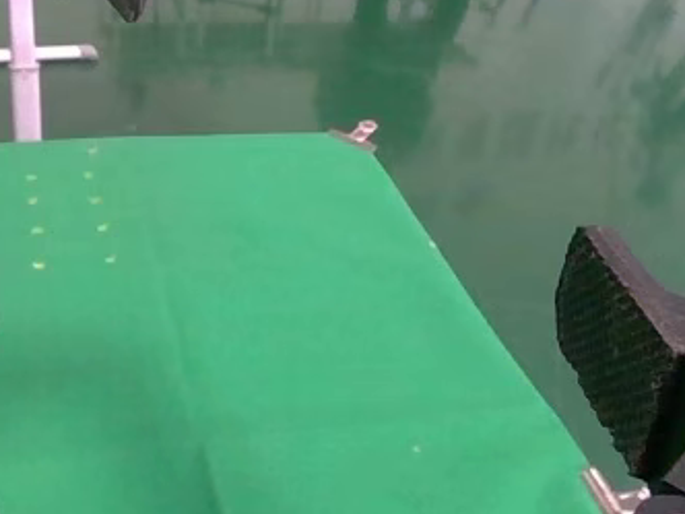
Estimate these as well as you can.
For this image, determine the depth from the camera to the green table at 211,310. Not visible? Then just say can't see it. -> 95.1 cm.
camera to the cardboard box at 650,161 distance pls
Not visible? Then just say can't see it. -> can't see it
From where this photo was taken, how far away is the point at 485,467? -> 81.6 cm.
